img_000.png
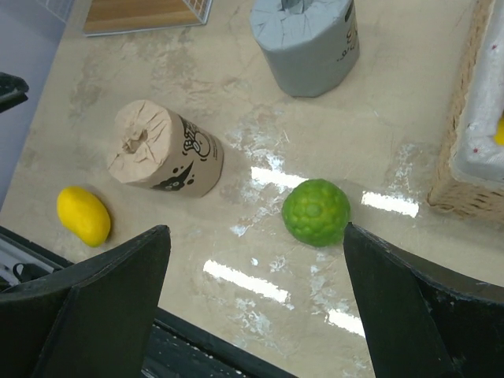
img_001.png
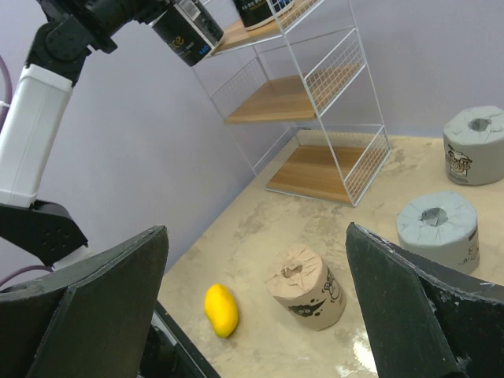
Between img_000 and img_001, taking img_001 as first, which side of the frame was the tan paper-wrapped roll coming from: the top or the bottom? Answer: the bottom
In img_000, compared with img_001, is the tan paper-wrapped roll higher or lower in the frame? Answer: higher
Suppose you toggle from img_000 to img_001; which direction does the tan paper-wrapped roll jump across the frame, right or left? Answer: right
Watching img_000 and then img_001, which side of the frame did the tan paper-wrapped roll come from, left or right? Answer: left
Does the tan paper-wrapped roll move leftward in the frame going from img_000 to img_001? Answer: no
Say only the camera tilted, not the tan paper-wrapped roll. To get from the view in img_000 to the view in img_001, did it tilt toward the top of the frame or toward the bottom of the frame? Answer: toward the top of the frame
